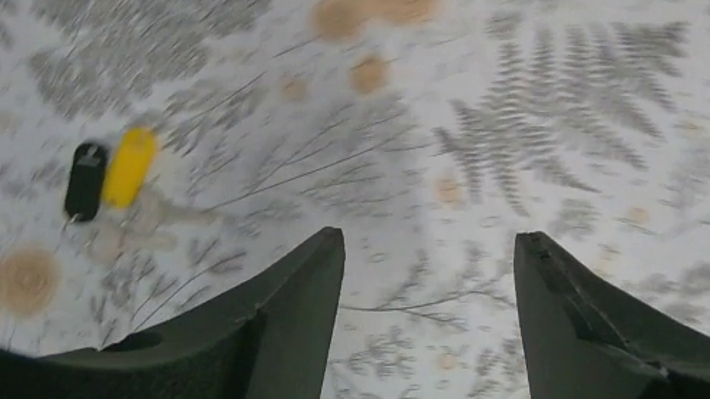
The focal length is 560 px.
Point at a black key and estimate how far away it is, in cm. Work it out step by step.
Position in the image: (85, 180)
Opposite edges: (78, 221), (93, 142)
Span in pixels = √((93 - 78)² + (221 - 142)²) = 80 px
Physical span ≈ 4.6 cm
Distance from the camera = focal length · physical span / span in pixels = 560 · 4.6 / 80 = 32.2 cm
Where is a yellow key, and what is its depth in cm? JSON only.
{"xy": [128, 165], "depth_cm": 32.0}
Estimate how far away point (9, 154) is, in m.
0.326
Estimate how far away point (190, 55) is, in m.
0.326
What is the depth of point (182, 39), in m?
0.327
